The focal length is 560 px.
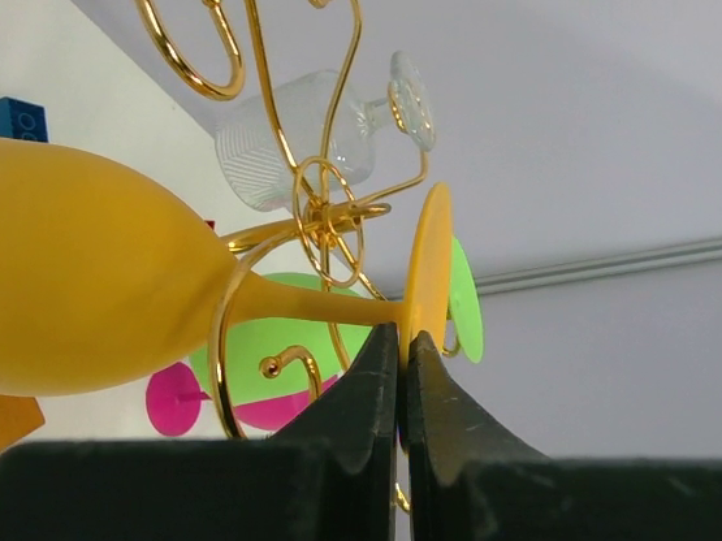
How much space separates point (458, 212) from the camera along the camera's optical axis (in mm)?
861

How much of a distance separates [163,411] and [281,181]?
13.32 inches

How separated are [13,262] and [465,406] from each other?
4.06 inches

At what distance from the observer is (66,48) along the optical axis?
21.05 inches

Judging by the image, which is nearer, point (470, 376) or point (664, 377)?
point (664, 377)

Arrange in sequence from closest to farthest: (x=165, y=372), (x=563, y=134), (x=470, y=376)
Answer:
(x=165, y=372), (x=563, y=134), (x=470, y=376)

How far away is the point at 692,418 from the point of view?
2.685 feet

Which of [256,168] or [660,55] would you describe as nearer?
[256,168]

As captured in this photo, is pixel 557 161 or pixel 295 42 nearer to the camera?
pixel 295 42

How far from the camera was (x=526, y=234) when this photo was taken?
910mm

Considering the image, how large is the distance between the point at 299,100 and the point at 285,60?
341 millimetres

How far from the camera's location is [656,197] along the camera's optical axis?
79.8cm

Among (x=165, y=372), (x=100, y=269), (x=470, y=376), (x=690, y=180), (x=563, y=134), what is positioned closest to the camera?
(x=100, y=269)

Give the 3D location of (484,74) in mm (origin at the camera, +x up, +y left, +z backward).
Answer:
(219, -139, -619)

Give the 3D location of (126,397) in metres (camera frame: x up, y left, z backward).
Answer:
(-0.116, 0.213, -0.528)

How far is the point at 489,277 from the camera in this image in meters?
1.04

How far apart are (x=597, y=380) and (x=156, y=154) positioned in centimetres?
74.0

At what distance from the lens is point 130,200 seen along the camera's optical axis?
0.462 feet

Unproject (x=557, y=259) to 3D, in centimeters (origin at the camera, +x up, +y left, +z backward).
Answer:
(2.0, -35.0, -97.8)

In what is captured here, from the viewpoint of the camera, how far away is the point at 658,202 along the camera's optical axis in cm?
81.1

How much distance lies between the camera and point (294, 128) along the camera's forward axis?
0.30 metres

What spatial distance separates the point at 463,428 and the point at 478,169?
0.72 meters

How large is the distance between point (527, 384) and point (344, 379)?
911 millimetres
